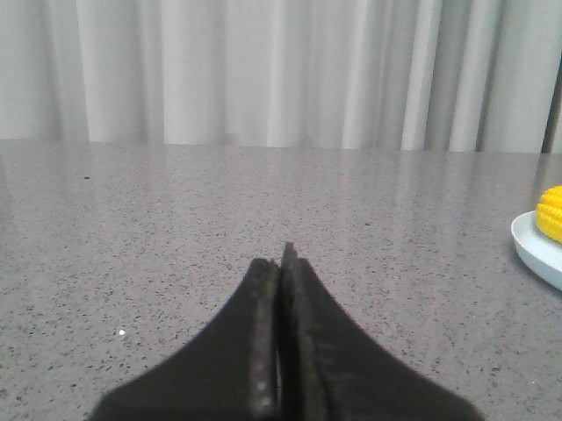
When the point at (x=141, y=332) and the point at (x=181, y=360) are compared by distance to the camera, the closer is the point at (x=181, y=360).
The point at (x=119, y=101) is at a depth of 0.729 meters.
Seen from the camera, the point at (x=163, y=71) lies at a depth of 0.701 meters.
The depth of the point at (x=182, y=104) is 0.716 meters.
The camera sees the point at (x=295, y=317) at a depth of 0.090 meters.
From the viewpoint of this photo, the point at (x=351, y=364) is 0.070 meters away.
